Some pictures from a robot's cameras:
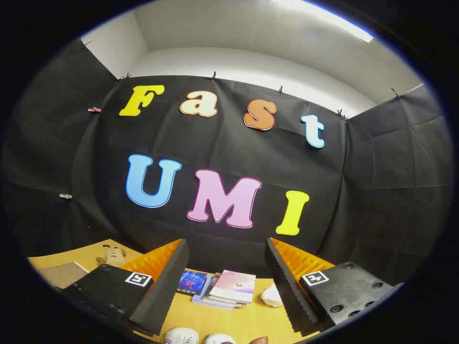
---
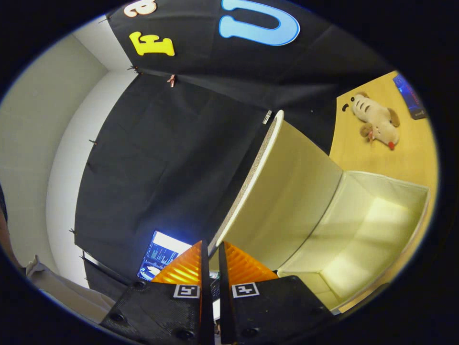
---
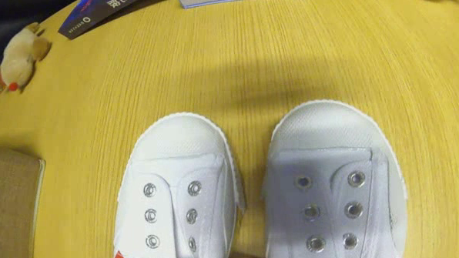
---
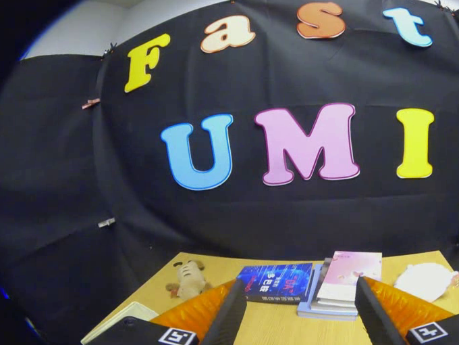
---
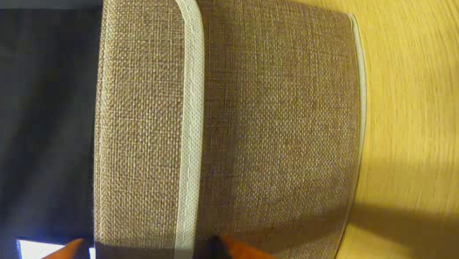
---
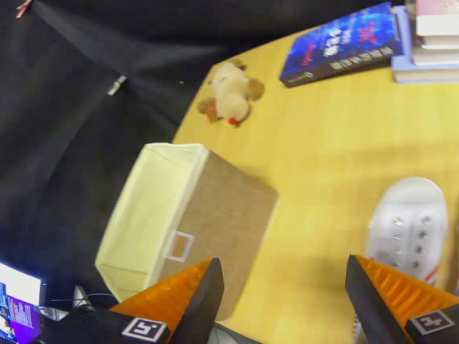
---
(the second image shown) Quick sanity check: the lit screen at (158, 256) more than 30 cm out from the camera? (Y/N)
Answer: Y.
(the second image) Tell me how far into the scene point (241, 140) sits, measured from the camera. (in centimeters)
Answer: It's roughly 98.1 cm from the lens.
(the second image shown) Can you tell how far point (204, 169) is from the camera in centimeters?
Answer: That's 95.0 cm.
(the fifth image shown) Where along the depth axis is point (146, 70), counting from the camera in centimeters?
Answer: 12.4 cm from the camera.
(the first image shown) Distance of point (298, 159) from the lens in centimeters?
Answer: Somewhere near 87.5 cm.
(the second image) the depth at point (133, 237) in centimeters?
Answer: Estimated at 85.8 cm.
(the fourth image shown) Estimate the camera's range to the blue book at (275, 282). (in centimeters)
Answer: Approximately 57.8 cm.
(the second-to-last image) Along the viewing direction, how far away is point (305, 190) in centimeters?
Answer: It's 18.1 cm away.
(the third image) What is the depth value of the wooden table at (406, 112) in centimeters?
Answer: I'd say 15.7 cm.
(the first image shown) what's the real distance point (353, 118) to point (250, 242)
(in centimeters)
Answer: Somewhere around 132.9 cm.
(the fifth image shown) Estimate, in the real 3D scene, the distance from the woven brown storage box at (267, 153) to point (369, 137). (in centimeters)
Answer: It comes to 9.5 cm.
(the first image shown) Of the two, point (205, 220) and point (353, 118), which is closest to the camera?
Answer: point (205, 220)
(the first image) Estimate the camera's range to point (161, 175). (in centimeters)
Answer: 83.4 cm.
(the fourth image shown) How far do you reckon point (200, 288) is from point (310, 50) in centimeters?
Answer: I'd say 103.8 cm.
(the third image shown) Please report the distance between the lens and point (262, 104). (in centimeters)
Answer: 19.8 cm from the camera.
